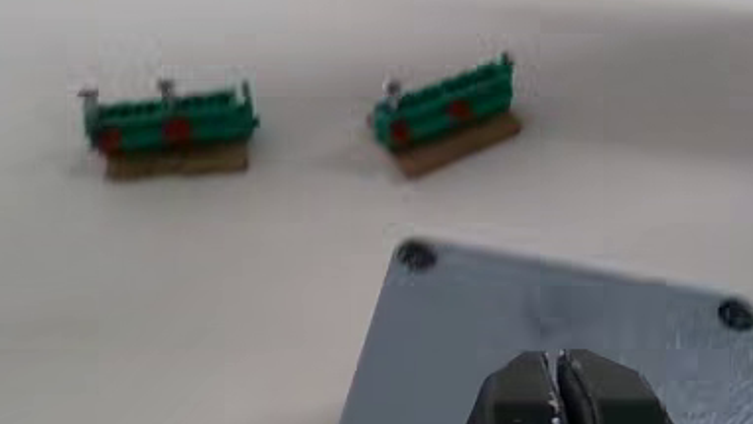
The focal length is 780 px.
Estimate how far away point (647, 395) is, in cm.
7.8
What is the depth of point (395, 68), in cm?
27.2
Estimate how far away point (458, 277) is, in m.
0.146
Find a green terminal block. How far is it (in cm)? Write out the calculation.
Pixel: (409, 119)
Edge pixels: (369, 122), (511, 88)
Size in pixels = sqrt((511 - 369)**2 + (122 - 88)**2) = 146 px
True size ~ 4.8 cm
Depth = focal length * true size / size in pixels = 780 * 4.8 / 146 = 25.6 cm
